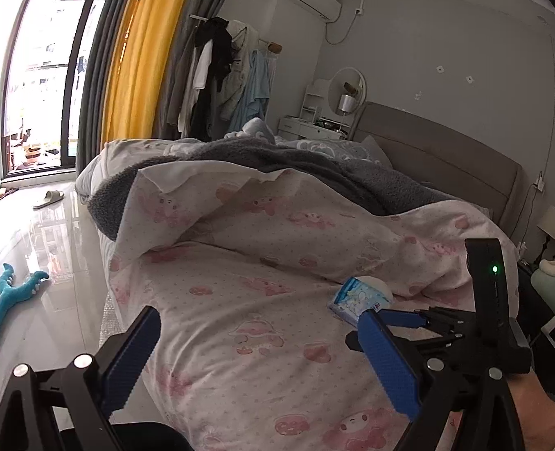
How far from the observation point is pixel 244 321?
265mm

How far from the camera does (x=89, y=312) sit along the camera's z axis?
628mm

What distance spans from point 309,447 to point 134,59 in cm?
201.3

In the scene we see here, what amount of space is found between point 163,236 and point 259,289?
0.15 metres

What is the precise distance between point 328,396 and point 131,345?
193mm

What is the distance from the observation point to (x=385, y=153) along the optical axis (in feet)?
6.23

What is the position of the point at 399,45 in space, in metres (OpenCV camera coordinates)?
(1.201, -1.730, 1.742)

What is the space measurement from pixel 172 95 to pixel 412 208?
67.85 inches

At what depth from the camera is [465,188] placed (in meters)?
1.45

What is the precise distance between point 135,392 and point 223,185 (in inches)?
22.68

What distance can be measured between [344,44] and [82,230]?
9.473ft

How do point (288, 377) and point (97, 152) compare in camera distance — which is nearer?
point (288, 377)

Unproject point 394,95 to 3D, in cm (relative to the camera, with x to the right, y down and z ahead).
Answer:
(111.0, -121.6, 195.1)

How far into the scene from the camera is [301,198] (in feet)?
1.37

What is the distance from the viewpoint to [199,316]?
261 millimetres

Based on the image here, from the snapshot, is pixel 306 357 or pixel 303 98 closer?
pixel 306 357

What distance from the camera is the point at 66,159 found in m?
1.50

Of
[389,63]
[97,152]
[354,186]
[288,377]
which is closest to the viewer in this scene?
[288,377]

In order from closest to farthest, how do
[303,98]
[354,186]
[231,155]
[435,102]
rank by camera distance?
[231,155]
[354,186]
[435,102]
[303,98]

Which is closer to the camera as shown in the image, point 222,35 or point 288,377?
point 288,377

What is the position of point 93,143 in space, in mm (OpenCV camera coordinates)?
(-1264, -603, 1344)

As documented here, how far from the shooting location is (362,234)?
1.315ft

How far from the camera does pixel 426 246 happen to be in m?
0.43
